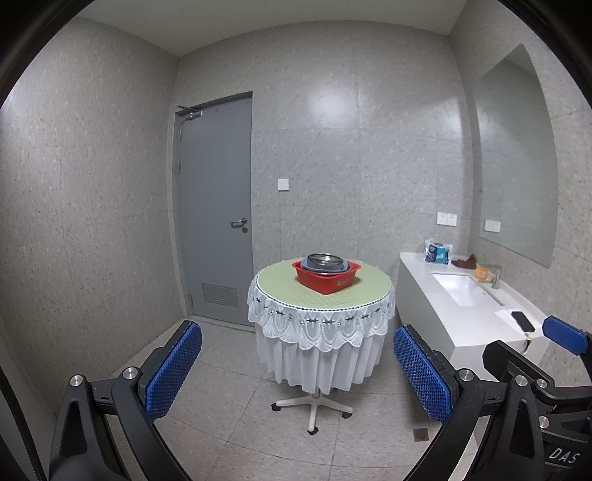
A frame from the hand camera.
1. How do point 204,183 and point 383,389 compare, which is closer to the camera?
Point 383,389
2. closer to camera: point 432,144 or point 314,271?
Point 314,271
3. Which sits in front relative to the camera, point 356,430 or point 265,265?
Point 356,430
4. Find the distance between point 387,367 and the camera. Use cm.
Roughly 155 centimeters
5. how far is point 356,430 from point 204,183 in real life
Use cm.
Roughly 215 centimeters
